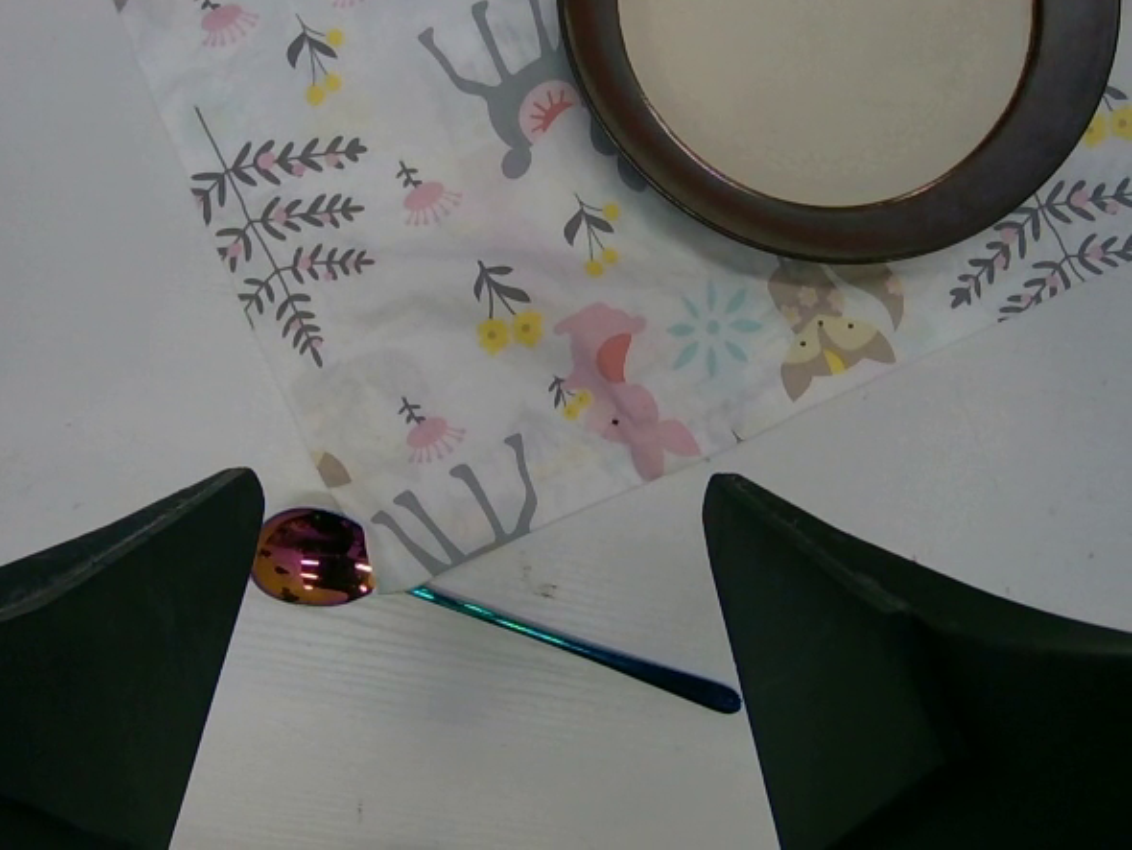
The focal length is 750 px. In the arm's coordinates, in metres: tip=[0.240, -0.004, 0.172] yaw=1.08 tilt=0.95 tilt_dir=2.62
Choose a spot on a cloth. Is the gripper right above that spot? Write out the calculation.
Cloth: at (384, 256)
Where the gripper would land: (479, 469)
Error right in the picture ≈ -0.040 m
Error up in the picture ≈ 0.087 m
Picture right, in the arm's axes = (cos(yaw), sin(yaw)) = (cos(1.08), sin(1.08)) = (0.471, 0.882)
Picture up, in the arm's axes = (-sin(yaw), cos(yaw)) = (-0.882, 0.471)
Move = error right × picture right + error up × picture up = -0.040 × (0.471, 0.882) + 0.087 × (-0.882, 0.471) = (-0.096, 0.006) m
Goal = tip + move = (0.240, -0.004) + (-0.096, 0.006) = (0.144, 0.002) m
Distance to move = √((-0.096)² + 0.006²) = 0.096 m
Lined up (within 0.02 m)? 0.096 ≥ 0.02, so no
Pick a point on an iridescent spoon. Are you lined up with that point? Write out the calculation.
Iridescent spoon: at (313, 559)
Where the gripper would land: (479, 469)
Error right in the picture ≈ -0.062 m
Error up in the picture ≈ -0.034 m
Picture right, in the arm's axes = (cos(yaw), sin(yaw)) = (cos(1.08), sin(1.08)) = (0.471, 0.882)
Picture up, in the arm's axes = (-sin(yaw), cos(yaw)) = (-0.882, 0.471)
Move = error right × picture right + error up × picture up = -0.062 × (0.471, 0.882) + (-0.034) × (-0.882, 0.471) = (0.001, -0.071) m
Goal = tip + move = (0.240, -0.004) + (0.001, -0.071) = (0.241, -0.075) m
Distance to move = √(0.001² + (-0.071)²) = 0.071 m
Lined up (within 0.02 m)? 0.071 ≥ 0.02, so no
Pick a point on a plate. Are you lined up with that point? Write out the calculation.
Plate: at (825, 64)
Where the gripper would land: (479, 469)
Error right in the picture ≈ 0.146 m
Error up in the picture ≈ 0.172 m
Picture right, in the arm's axes = (cos(yaw), sin(yaw)) = (cos(1.08), sin(1.08)) = (0.471, 0.882)
Picture up, in the arm's axes = (-sin(yaw), cos(yaw)) = (-0.882, 0.471)
Move = error right × picture right + error up × picture up = 0.146 × (0.471, 0.882) + 0.172 × (-0.882, 0.471) = (-0.083, 0.210) m
Goal = tip + move = (0.240, -0.004) + (-0.083, 0.210) = (0.157, 0.206) m
Distance to move = √((-0.083)² + 0.210²) = 0.226 m
Lined up (within 0.02 m)? 0.226 ≥ 0.02, so no
